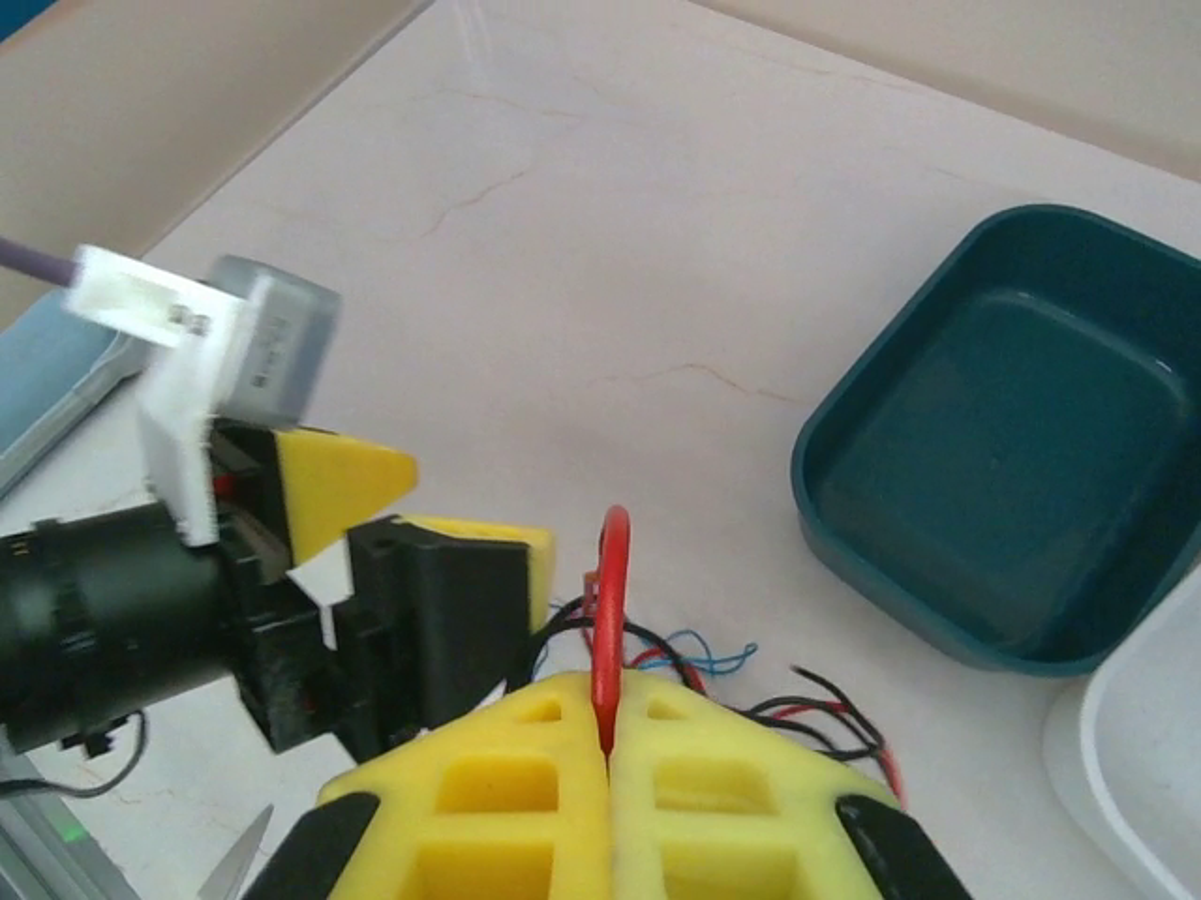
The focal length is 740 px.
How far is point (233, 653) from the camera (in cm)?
20.0
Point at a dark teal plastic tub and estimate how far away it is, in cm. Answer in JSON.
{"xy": [999, 469], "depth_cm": 40.2}
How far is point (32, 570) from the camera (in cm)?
17.9
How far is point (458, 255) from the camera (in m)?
0.519
